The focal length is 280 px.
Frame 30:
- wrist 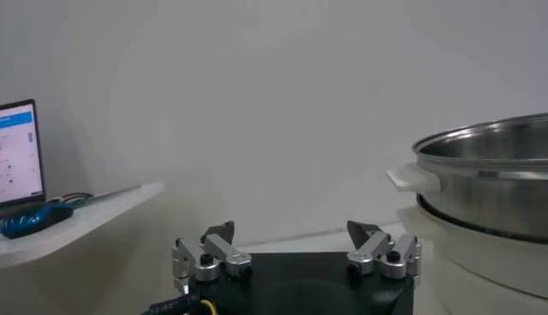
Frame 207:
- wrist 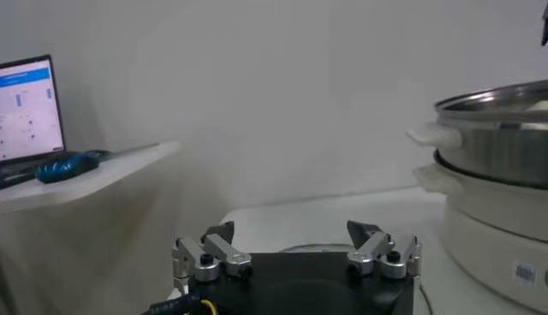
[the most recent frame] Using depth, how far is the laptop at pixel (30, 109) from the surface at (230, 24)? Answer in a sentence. The vector from the laptop at pixel (30, 109) to the surface at (230, 24) has a length of 52.6 centimetres.
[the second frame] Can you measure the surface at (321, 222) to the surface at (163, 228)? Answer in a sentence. The Euclidean distance from the surface at (321, 222) to the surface at (163, 228) measures 47.5 centimetres.
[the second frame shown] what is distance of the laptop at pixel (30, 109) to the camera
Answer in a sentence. The laptop at pixel (30, 109) sits 67.3 centimetres from the camera.
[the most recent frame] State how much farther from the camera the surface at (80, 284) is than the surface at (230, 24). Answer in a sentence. The surface at (80, 284) is more remote from the camera than the surface at (230, 24) by 24.5 centimetres.
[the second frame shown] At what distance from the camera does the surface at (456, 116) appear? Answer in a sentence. In camera coordinates, the surface at (456, 116) has a depth of 32.3 centimetres.
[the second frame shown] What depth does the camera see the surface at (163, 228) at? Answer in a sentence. Seen from the camera, the surface at (163, 228) lies at a depth of 80.6 centimetres.
